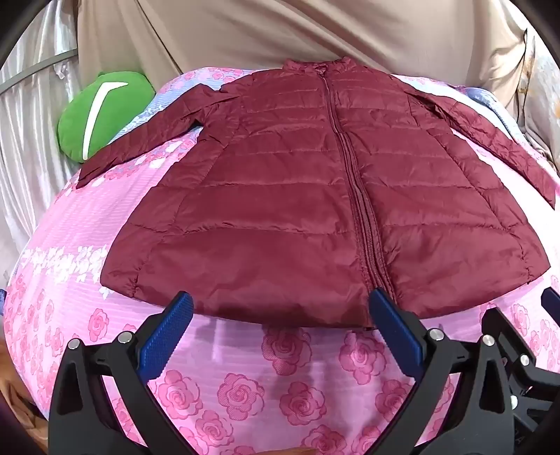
| foreground pick, the spot at pixel (305, 114) vs the bed at pixel (244, 367) | The bed at pixel (244, 367) |
| the spot at pixel (153, 181) camera distance | 287 millimeters |
| the spot at pixel (139, 364) vs the spot at pixel (369, 77) farther | The spot at pixel (369, 77) |
| camera depth of the spot at pixel (191, 347) | 138 millimeters |
| the spot at pixel (327, 316) camera range | 118 millimeters |
